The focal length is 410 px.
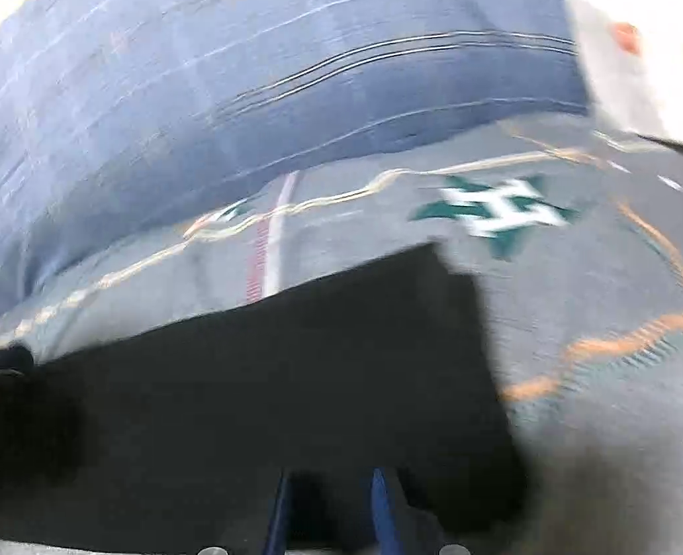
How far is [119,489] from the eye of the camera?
136 mm

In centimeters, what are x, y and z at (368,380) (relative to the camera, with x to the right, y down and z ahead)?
(1.0, 3.9, 15.1)

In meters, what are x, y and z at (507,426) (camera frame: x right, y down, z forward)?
(0.059, 0.049, 0.127)

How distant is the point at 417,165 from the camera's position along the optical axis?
324 millimetres

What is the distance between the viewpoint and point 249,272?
0.251 meters

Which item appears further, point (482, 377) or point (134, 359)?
point (134, 359)

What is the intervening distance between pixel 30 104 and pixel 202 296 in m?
0.456

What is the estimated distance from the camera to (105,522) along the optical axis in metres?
0.126

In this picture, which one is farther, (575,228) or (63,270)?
(63,270)

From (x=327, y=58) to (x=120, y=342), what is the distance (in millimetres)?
365

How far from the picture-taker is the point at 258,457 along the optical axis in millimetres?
135

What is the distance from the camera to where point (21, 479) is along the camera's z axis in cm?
15.0

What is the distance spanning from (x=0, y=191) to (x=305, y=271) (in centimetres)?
52.3

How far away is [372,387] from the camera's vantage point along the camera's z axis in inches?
5.83

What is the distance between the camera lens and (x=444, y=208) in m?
0.246

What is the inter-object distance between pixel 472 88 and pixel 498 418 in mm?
412

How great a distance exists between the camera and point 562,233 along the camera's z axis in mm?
201

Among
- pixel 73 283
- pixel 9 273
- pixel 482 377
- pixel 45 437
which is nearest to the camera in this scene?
pixel 482 377

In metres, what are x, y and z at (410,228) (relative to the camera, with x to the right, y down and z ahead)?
(0.040, -0.030, 0.237)

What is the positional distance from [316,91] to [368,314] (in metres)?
0.338

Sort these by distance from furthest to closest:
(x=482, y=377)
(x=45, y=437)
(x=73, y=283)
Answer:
(x=73, y=283), (x=45, y=437), (x=482, y=377)

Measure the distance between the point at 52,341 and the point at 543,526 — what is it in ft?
1.177

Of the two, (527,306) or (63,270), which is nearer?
(527,306)
